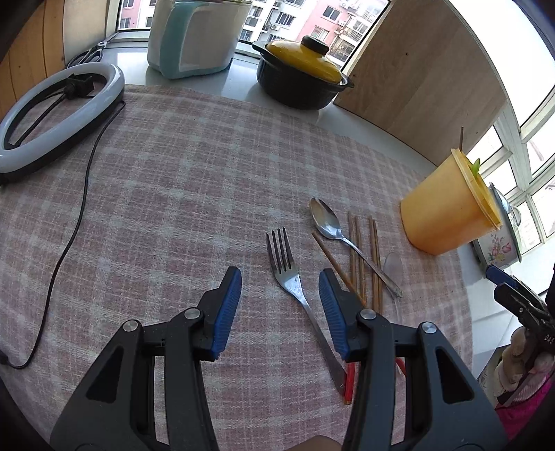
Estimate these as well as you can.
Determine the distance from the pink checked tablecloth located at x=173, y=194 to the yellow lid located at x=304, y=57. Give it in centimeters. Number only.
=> 28.0
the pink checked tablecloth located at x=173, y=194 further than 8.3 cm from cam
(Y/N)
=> Y
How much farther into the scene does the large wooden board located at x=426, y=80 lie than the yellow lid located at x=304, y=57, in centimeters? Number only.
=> 7.5
